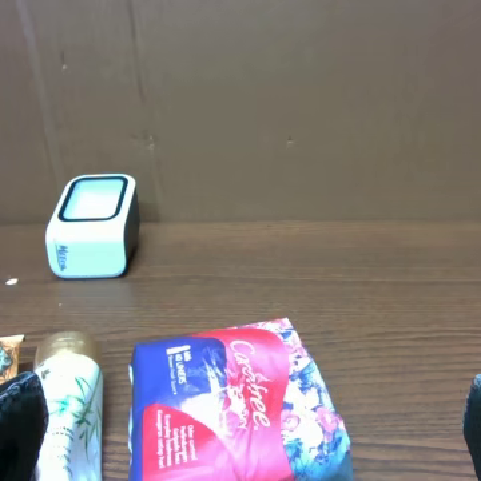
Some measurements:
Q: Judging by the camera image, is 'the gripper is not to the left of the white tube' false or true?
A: True.
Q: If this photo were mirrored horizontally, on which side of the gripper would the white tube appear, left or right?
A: Right.
